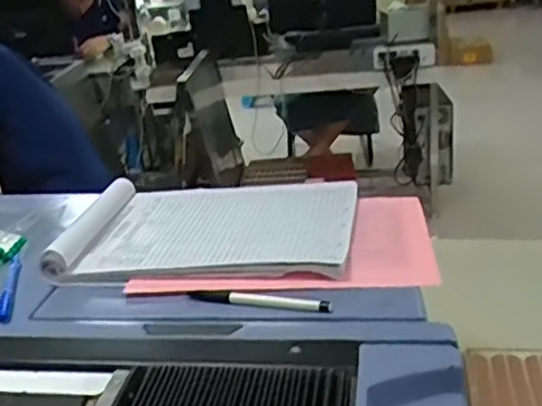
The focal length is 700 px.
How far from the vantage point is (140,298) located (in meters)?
0.659

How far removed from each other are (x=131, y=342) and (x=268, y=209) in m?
0.268

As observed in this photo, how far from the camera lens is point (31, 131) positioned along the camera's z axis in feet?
5.719

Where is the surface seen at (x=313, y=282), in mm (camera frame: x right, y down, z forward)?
(40, 74, 652)

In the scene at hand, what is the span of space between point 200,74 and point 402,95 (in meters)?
0.901

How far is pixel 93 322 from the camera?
0.630 metres

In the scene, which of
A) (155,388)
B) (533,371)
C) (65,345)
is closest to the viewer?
(155,388)

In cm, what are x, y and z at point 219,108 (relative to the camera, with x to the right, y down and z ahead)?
(-18.9, -34.6, 254.1)

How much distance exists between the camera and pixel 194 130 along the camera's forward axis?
7.817 feet

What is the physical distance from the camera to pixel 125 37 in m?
2.842

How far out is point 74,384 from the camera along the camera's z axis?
0.549m

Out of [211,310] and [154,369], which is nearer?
[154,369]

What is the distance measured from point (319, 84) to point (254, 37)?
341mm

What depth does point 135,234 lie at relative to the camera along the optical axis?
0.777 m

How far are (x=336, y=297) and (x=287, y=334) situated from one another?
0.208 feet

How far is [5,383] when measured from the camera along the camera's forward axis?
55.9 cm

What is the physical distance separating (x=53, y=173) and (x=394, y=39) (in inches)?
53.59

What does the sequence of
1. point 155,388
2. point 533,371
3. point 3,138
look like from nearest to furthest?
point 155,388 < point 533,371 < point 3,138

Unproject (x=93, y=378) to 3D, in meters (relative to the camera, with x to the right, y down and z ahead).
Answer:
(-0.142, 0.141, 0.554)

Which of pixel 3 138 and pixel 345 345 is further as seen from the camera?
pixel 3 138

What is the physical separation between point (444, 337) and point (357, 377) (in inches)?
3.52

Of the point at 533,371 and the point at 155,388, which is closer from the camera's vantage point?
the point at 155,388

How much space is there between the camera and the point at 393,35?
257.9cm
